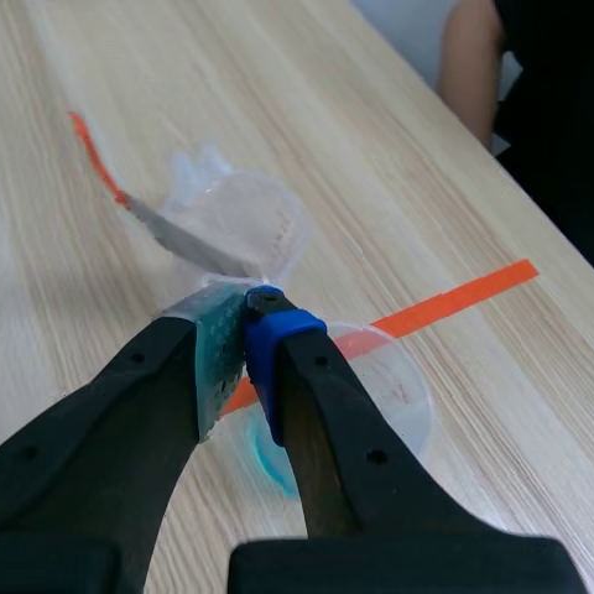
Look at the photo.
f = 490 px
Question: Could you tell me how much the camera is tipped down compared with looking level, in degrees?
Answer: Approximately 57°

